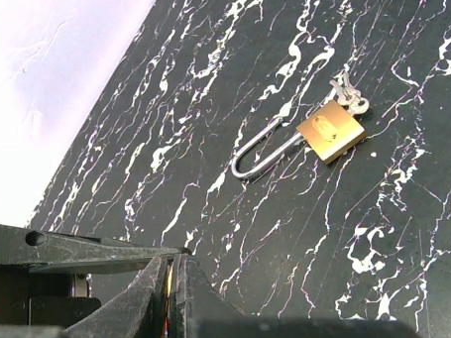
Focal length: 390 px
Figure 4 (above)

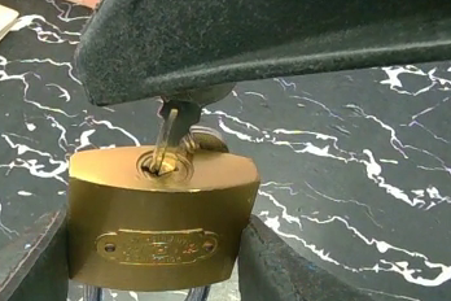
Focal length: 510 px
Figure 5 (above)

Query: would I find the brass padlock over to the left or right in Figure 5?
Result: left
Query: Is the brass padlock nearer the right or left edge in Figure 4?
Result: right
